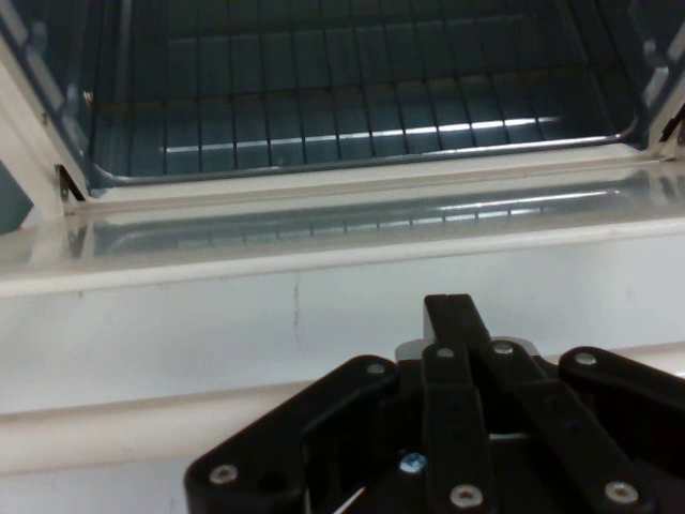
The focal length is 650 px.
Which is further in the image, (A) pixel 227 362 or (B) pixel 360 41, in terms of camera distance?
(B) pixel 360 41

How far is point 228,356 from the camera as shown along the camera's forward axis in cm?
43.6

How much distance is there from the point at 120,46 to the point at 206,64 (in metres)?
0.07

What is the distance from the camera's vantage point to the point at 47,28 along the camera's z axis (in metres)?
0.38

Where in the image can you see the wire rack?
(321, 118)

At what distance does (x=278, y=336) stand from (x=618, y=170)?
26.5 centimetres

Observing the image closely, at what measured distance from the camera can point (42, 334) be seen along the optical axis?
17.48 inches

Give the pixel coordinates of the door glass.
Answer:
[321,220]

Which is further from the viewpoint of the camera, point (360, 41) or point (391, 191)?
point (360, 41)

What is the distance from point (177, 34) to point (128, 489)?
1.181 feet

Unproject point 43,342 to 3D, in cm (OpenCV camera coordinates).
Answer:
(-20.2, 5.8, 44.1)

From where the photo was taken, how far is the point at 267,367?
432 mm

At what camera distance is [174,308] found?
453 mm

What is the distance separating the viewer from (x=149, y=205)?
0.44 m

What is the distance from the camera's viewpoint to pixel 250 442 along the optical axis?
11.7 cm

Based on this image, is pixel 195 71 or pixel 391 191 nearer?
pixel 391 191

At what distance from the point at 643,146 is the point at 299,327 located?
10.77 inches

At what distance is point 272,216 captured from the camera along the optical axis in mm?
435

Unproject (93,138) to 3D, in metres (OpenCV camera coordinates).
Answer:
(-0.171, -0.080, 0.446)
